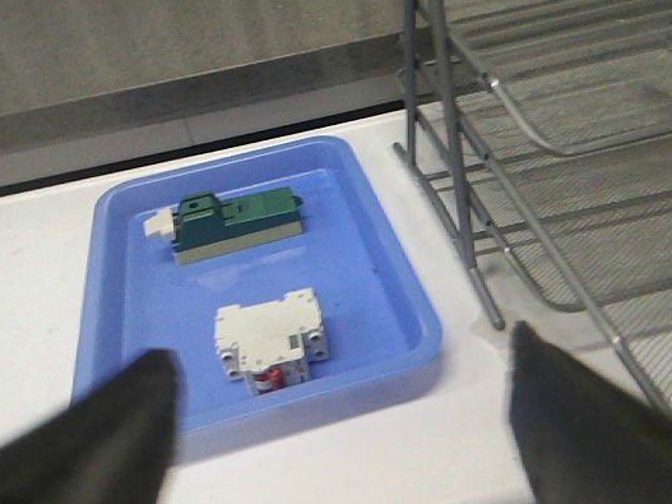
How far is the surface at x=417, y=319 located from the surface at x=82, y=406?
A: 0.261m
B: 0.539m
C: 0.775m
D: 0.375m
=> D: 0.375m
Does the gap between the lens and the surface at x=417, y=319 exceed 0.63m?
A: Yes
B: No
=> B: No
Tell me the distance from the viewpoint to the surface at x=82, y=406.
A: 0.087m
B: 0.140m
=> A: 0.087m
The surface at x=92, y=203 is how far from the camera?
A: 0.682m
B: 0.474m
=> A: 0.682m
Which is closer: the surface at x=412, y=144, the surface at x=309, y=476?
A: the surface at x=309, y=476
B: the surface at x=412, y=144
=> A: the surface at x=309, y=476
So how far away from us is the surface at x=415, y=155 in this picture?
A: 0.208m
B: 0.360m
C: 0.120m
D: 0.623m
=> D: 0.623m
